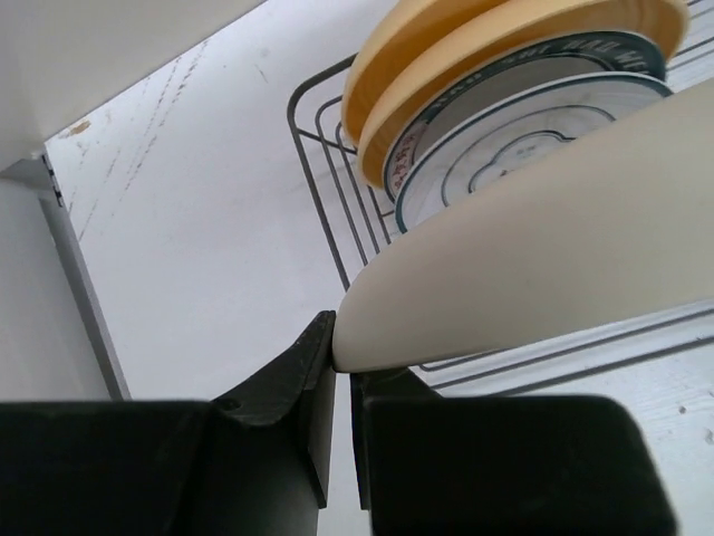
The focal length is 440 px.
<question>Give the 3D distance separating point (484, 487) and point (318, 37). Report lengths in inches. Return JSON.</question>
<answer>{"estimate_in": 18.2}</answer>
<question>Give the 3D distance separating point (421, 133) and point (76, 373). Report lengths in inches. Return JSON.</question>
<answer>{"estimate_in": 21.2}</answer>
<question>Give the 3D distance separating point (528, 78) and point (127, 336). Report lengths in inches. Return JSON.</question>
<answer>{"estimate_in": 19.1}</answer>
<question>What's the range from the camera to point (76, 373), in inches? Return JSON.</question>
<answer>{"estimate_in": 21.7}</answer>
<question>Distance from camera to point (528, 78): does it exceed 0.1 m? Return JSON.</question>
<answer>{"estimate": true}</answer>
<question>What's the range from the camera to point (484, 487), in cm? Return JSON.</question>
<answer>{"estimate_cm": 3.0}</answer>
